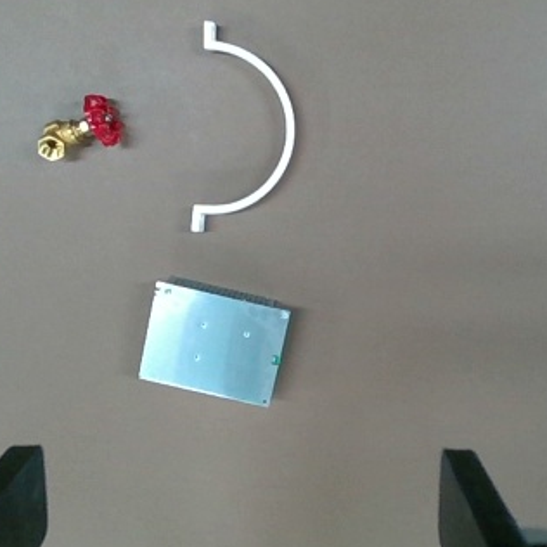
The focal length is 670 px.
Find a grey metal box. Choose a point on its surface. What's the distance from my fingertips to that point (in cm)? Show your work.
Where the fingertips would meet: pixel (242, 486), depth ≈ 16.4 cm
Grey metal box: pixel (215, 338), depth ≈ 64.2 cm
Forward = object depth - fingertip depth = 64.2 - 16.4 = 47.8 cm
Right of the fingertips ≈ -5.5 cm
Down from the fingertips ≈ 3.9 cm
Total distance = √(forward² + right² + down²) = √(47.8² + (-5.5)² + 3.9²) = 48.3 cm
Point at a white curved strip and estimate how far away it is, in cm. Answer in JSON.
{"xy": [212, 44], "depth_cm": 63.0}
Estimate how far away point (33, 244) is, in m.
0.677
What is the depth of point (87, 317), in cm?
68.4
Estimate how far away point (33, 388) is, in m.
0.695
